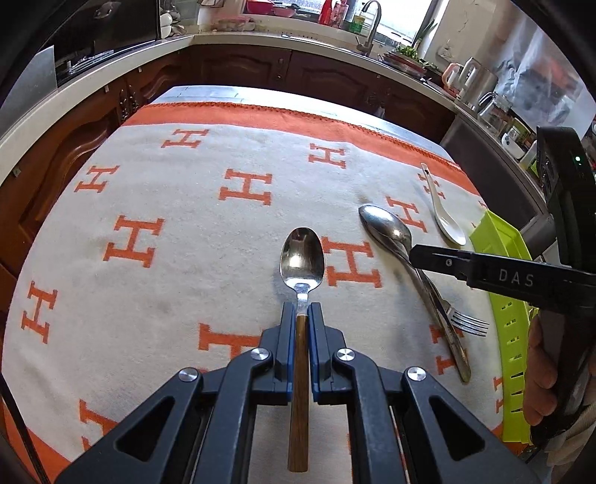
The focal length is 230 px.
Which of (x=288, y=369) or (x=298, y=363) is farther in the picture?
(x=298, y=363)

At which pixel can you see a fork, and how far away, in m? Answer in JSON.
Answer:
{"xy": [468, 323], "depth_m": 0.170}

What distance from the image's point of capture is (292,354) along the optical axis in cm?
8.5

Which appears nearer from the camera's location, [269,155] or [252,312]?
[252,312]

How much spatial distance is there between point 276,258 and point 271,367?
0.09 meters

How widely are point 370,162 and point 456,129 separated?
32.64 inches

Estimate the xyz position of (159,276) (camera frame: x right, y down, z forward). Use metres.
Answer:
(-0.093, 0.016, 0.135)

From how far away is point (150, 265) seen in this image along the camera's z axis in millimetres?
137

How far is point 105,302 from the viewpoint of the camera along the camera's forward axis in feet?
0.37

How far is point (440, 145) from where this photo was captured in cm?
81.5

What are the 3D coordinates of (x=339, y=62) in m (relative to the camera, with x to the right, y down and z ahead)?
(0.150, -0.665, 0.587)

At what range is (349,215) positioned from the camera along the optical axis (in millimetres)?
208

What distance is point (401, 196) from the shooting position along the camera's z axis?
9.90 inches

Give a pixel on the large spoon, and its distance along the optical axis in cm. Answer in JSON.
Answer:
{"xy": [387, 227], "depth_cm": 19.6}

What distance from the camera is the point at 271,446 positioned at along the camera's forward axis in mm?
95

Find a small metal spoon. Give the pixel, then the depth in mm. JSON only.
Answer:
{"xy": [302, 257], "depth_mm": 147}

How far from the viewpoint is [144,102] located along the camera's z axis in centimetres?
38.0

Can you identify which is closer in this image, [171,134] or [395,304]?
[395,304]

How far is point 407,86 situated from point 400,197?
764 mm

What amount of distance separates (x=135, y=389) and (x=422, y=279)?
0.23 metres
